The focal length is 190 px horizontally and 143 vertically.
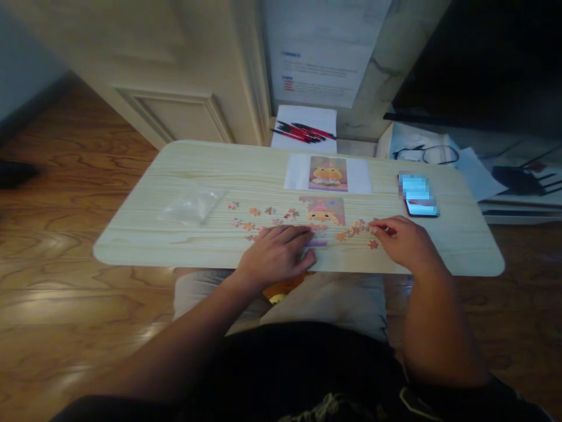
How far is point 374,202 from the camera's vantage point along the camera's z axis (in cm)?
40.6

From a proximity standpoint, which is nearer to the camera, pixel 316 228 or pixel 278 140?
pixel 316 228

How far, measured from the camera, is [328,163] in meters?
0.47

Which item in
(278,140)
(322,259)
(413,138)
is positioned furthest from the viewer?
(413,138)

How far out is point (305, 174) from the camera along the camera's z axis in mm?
451

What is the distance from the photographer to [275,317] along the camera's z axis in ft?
1.36

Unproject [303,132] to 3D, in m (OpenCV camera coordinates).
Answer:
(0.076, -0.346, 0.615)

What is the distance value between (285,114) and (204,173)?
42.4 cm

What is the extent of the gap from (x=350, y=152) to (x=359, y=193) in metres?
0.50

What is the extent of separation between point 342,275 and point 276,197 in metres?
0.34

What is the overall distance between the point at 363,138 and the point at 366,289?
2.737 feet

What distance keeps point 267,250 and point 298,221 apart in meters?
0.11

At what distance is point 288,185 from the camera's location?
44.1 cm

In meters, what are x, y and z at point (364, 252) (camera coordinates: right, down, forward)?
(0.164, 0.111, 0.344)

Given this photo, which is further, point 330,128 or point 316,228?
point 330,128

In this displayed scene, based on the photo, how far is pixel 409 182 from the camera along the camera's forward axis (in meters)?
0.42

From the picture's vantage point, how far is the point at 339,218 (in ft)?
1.26

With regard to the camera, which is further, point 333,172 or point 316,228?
point 333,172

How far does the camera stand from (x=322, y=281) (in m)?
0.49

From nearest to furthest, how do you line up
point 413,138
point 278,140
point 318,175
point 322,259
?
1. point 322,259
2. point 318,175
3. point 278,140
4. point 413,138

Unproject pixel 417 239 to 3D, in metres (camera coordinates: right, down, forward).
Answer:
(0.210, 0.059, 0.251)

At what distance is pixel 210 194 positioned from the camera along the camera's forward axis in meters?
0.43

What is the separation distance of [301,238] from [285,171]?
236 mm
